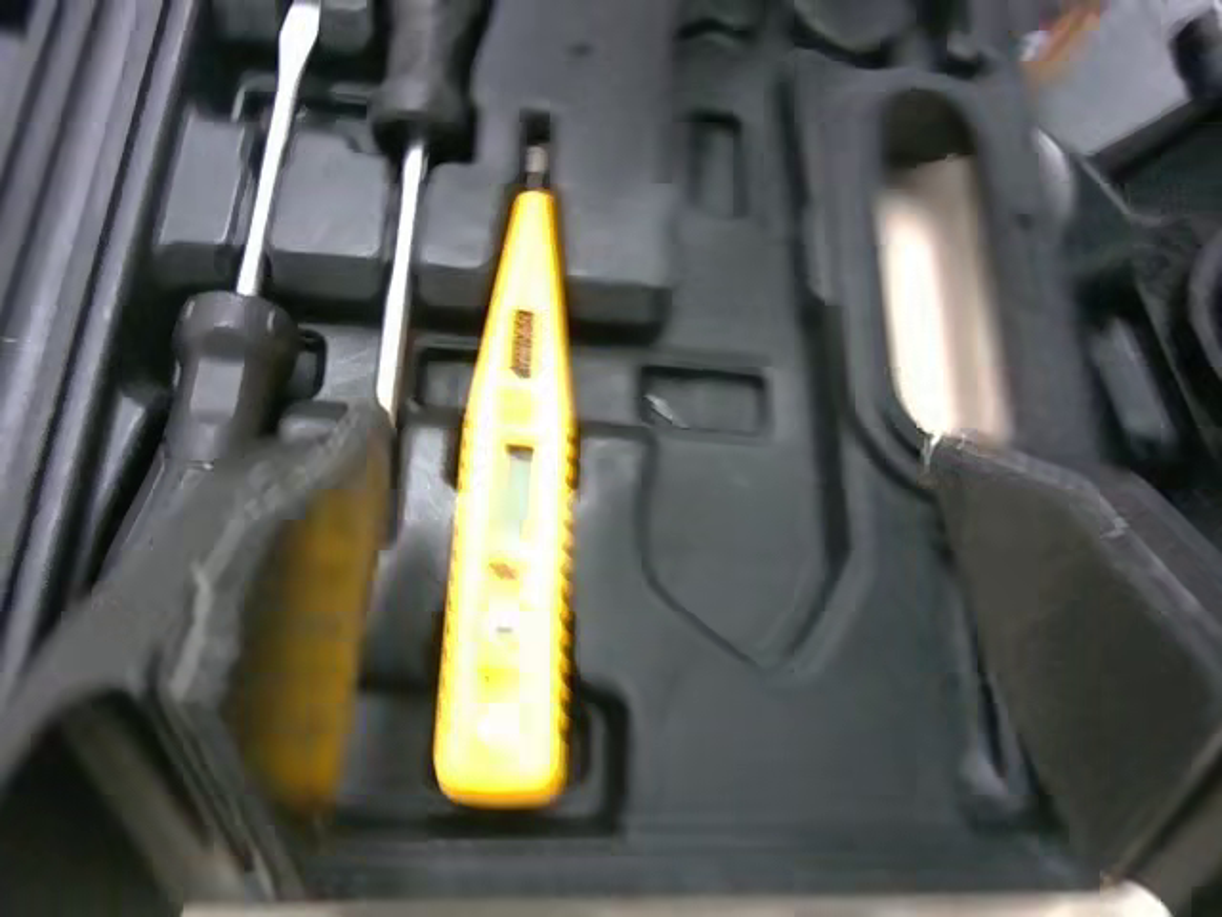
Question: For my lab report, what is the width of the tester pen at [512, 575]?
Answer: I'd estimate 2.1 cm.

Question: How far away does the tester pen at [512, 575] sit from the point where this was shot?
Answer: I'd say 12.2 cm.

